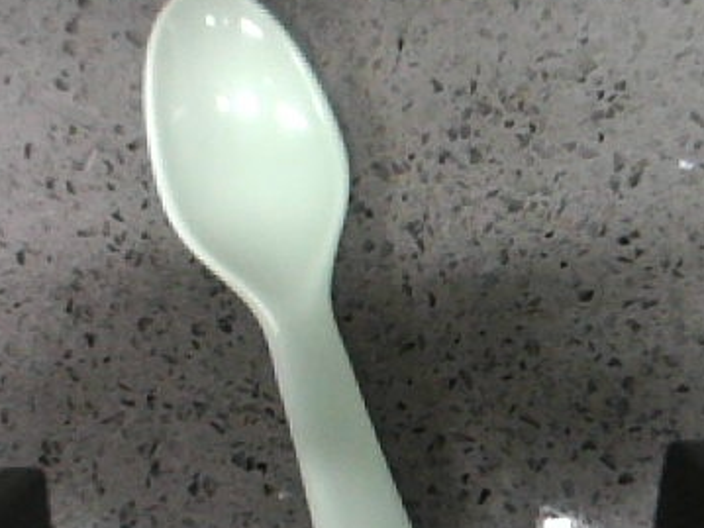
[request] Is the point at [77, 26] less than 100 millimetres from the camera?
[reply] no
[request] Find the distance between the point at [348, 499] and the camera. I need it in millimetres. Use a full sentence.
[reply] The range from the camera to the point at [348, 499] is 175 millimetres.
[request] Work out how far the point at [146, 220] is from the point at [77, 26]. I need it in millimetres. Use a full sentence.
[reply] In the real scene, the point at [146, 220] and the point at [77, 26] are separated by 40 millimetres, point to point.
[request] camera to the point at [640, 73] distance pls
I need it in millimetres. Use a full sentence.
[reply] The range from the camera to the point at [640, 73] is 192 millimetres.
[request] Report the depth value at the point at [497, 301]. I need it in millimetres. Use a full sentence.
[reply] The distance from the camera to the point at [497, 301] is 188 millimetres.
